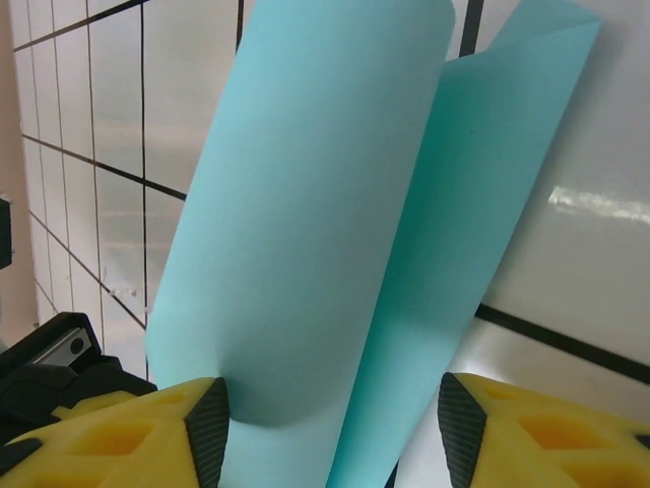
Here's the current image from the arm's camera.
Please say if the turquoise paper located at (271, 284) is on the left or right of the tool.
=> left
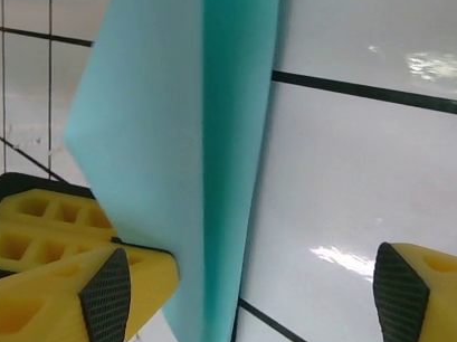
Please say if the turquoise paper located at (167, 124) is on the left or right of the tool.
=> left
